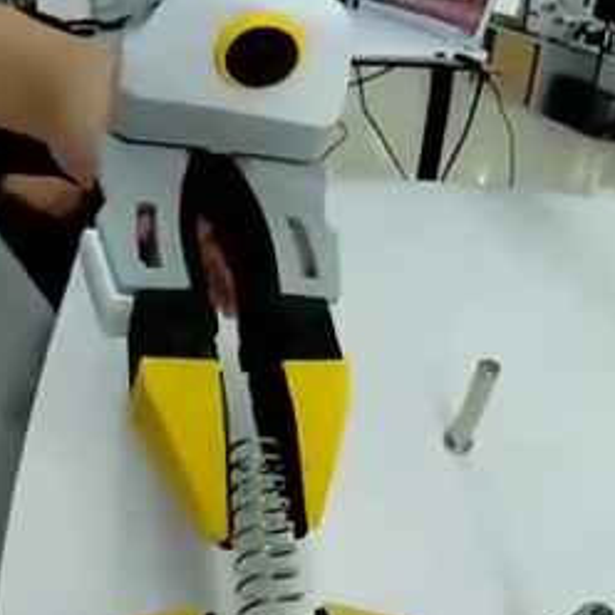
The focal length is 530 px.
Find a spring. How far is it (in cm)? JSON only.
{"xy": [271, 596], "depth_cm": 12.1}
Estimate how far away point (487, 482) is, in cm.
24.9
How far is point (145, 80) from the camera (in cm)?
13.7
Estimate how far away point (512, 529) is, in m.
0.23
